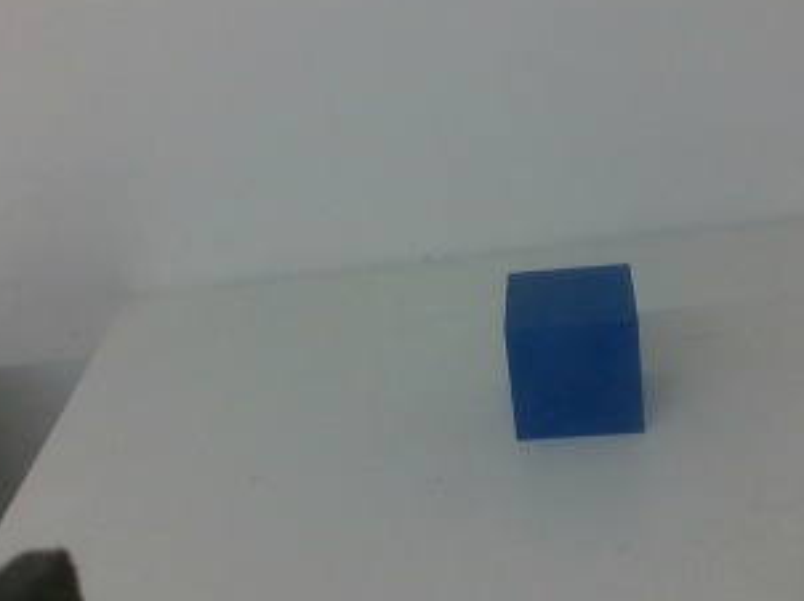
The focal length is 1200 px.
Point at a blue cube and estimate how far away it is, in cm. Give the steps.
Location: (571, 320)
Opposite edges: (567, 268), (580, 435)
Apparent size = √((580 − 567)² + (435 − 268)²) = 168 px
True size ≈ 6.7 cm
Depth = focal length × true size ÷ apparent size = 1200 × 6.7 ÷ 168 = 47.9 cm
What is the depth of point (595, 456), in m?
0.465
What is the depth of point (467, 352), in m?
0.560
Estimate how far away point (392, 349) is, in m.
0.574
